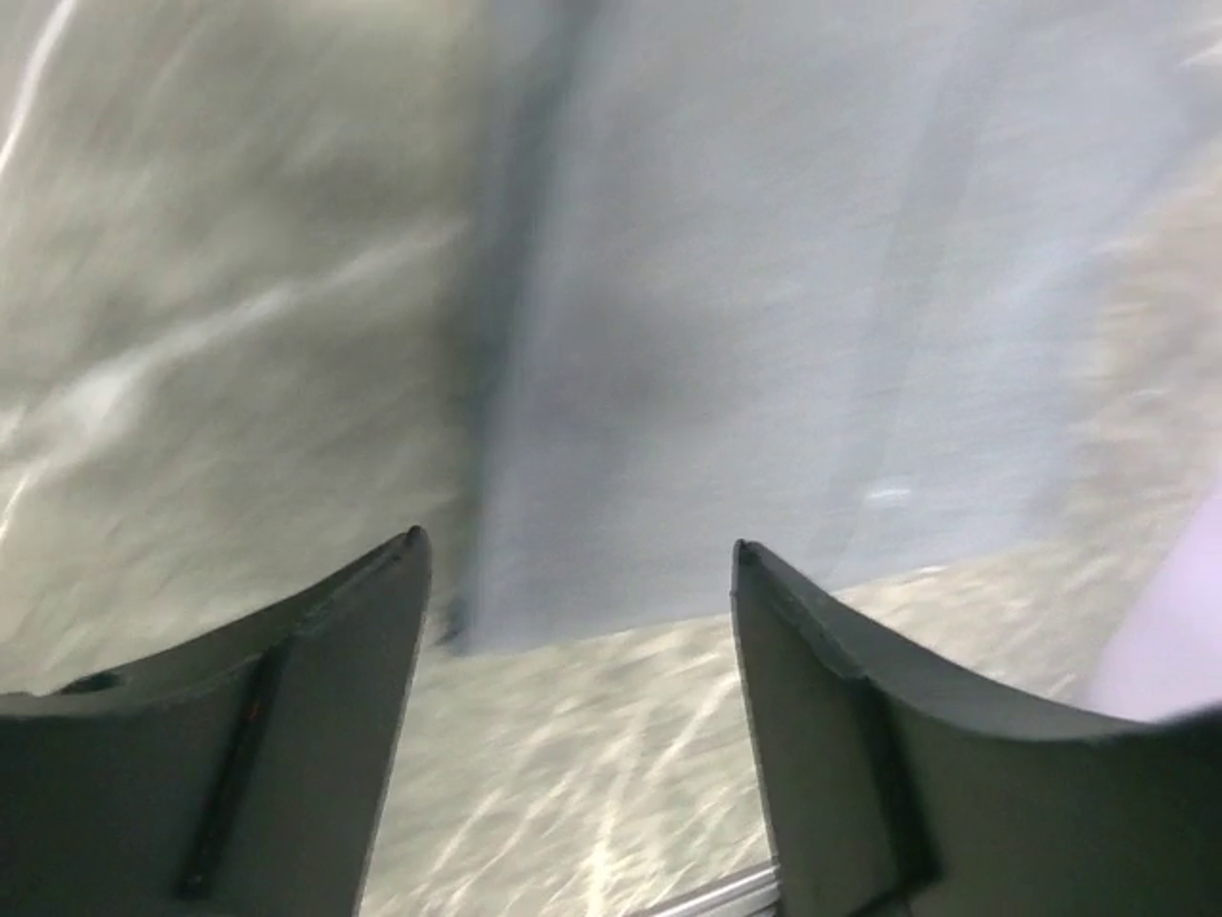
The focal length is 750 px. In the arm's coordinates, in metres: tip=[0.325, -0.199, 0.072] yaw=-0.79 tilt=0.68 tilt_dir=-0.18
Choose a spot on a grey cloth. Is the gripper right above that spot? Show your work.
Grey cloth: pixel (795, 314)
Where the gripper would land: (456, 432)
Gap right in the image ≈ 0.114 m
Gap up in the image ≈ 0.013 m
Image right, in the arm's axes = (cos(yaw), sin(yaw)) = (cos(-0.79), sin(-0.79)) = (0.704, -0.710)
Image up, in the arm's axes = (-sin(yaw), cos(yaw)) = (0.710, 0.704)
Move = gap right × image right + gap up × image up = 0.114 × (0.704, -0.710) + 0.013 × (0.710, 0.704) = (0.089, -0.072) m
New position = tip + move = (0.325, -0.199) + (0.089, -0.072) = (0.414, -0.271) m
Length of the move = √(0.089² + (-0.072)²) = 0.114 m
Lined up (within 0.02 m)? 0.114 ≥ 0.02, so no
